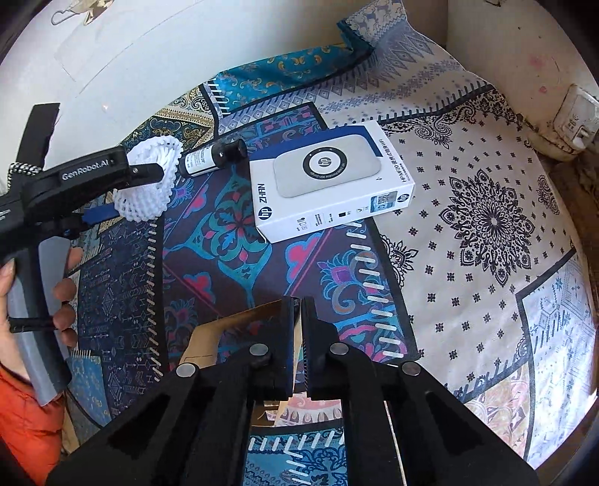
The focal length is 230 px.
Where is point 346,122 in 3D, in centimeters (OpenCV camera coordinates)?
(5.6, -13.0, 21.2)

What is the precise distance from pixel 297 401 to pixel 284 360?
9.1 cm

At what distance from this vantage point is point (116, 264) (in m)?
0.229

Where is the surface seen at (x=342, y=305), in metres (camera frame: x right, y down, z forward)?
(0.034, 0.040, 0.152)

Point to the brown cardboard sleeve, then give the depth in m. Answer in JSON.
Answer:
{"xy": [223, 326], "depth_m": 0.157}

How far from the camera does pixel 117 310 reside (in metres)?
0.204

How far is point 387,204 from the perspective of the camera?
0.155 meters

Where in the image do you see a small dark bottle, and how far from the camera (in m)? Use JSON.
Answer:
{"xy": [212, 159], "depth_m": 0.210}

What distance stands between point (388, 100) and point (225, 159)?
19.8cm

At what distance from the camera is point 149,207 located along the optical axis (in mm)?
192

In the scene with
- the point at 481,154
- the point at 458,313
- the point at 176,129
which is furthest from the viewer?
the point at 176,129

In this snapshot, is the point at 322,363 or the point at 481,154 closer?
the point at 322,363

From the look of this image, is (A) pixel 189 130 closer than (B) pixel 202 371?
No

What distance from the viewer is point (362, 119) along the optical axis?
20.9 cm

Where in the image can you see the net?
(148, 183)

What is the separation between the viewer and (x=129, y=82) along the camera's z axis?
19.5 centimetres

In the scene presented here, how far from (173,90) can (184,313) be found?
29.2 cm

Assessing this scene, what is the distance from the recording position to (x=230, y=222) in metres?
0.201

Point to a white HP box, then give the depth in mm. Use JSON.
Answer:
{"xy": [331, 180], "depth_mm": 151}

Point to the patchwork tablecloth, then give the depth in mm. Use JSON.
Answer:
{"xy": [487, 232], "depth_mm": 138}

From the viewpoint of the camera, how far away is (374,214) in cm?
16.5

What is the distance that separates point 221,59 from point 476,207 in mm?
333
